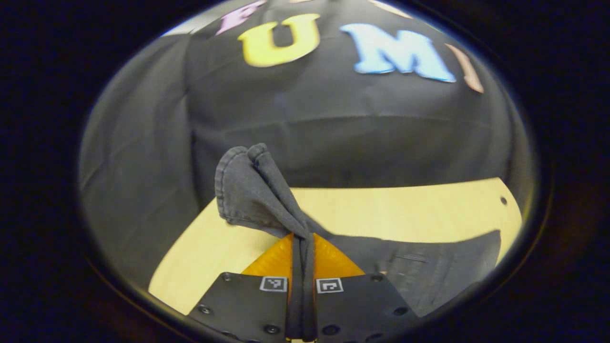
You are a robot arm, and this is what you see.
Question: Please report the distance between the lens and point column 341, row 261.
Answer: Around 8.4 cm.

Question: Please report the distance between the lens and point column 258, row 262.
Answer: Around 8.1 cm.

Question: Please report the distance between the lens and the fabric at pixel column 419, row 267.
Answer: Around 14.7 cm.

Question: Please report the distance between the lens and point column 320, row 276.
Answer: Around 6.7 cm.

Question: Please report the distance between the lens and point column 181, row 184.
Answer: Around 70.9 cm.

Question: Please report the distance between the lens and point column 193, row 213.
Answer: Around 78.7 cm.

